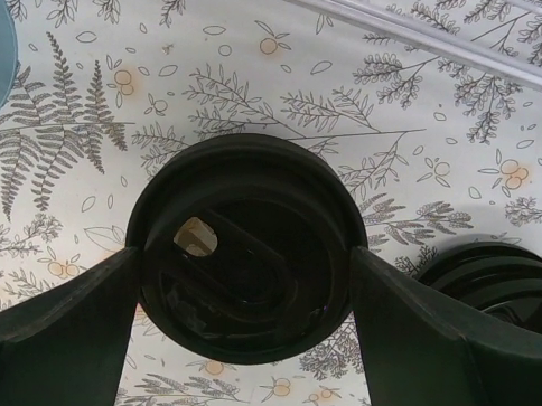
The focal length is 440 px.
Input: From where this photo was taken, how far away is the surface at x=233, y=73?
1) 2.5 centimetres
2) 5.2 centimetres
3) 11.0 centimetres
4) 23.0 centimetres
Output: 4)
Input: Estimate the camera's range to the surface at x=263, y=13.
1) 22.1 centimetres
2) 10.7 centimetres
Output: 1)
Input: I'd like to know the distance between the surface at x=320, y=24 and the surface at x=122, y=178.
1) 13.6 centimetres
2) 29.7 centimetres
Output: 1)
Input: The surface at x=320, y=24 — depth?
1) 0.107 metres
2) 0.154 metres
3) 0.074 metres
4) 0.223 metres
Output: 4)
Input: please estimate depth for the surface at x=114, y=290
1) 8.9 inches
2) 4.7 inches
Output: 2)
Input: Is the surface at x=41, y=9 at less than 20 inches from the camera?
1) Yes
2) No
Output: 1)
